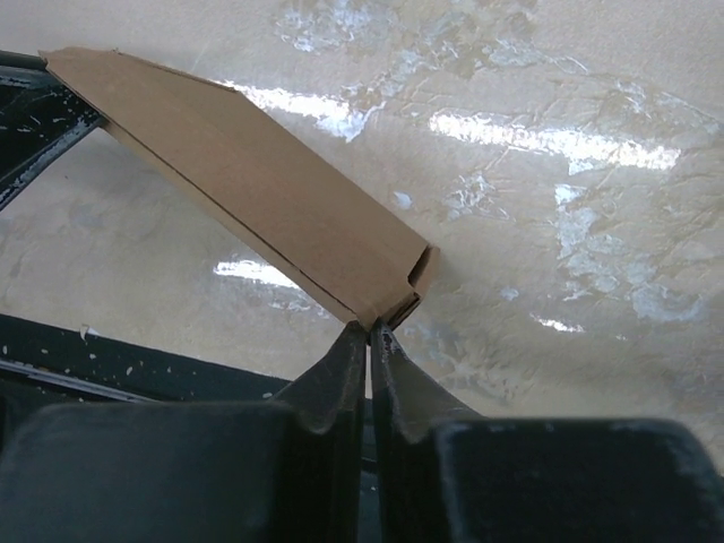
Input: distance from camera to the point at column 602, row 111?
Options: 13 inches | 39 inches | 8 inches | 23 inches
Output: 8 inches
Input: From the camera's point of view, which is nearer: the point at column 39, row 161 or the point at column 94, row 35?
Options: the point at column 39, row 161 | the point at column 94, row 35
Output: the point at column 39, row 161
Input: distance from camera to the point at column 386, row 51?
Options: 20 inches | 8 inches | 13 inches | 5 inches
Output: 8 inches
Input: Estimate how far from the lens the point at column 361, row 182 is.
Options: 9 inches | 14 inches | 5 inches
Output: 9 inches
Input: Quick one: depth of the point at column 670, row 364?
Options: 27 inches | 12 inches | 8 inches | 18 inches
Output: 8 inches
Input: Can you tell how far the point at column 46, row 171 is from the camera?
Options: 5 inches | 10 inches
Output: 10 inches
